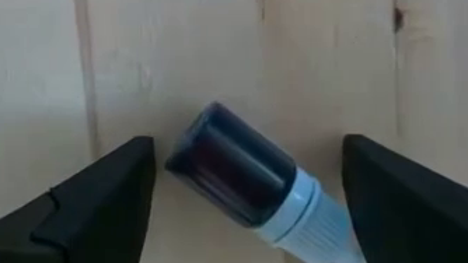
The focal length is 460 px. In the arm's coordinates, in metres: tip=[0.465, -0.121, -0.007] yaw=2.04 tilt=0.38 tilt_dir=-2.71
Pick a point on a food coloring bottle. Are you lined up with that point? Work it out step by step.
Food coloring bottle: at (251, 189)
Going straight down, the gripper lands at: (250, 159)
Offset right in the image ≈ -0.002 m
Offset up in the image ≈ -0.004 m
Image right, in the arm's axes = (cos(yaw), sin(yaw)) = (cos(2.04), sin(2.04)) = (-0.452, 0.892)
Image up, in the arm's axes = (-sin(yaw), cos(yaw)) = (-0.892, -0.452)
Move = offset right × image right + offset up × image up = -0.002 × (-0.452, 0.892) + (-0.004) × (-0.892, -0.452) = (0.004, 0.000) m
New position = tip + move = (0.465, -0.121) + (0.004, 0.000) = (0.469, -0.121) m
Length of the move = √(0.004² + 0.000²) = 0.004 m
Lined up (within 0.02 m)? 0.004 < 0.02, so yes
